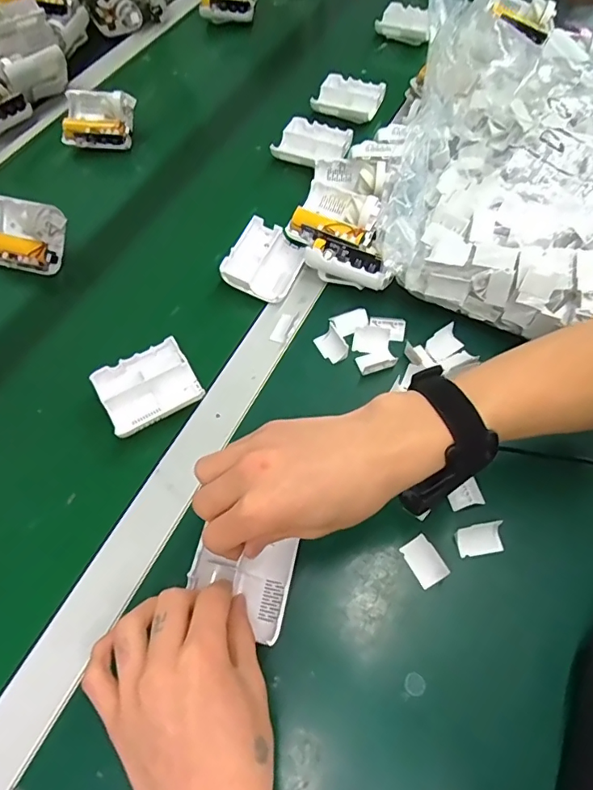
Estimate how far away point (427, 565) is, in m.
0.35
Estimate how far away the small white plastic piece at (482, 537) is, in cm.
36.1
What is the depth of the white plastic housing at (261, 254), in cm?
50.0
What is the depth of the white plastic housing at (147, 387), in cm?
43.3
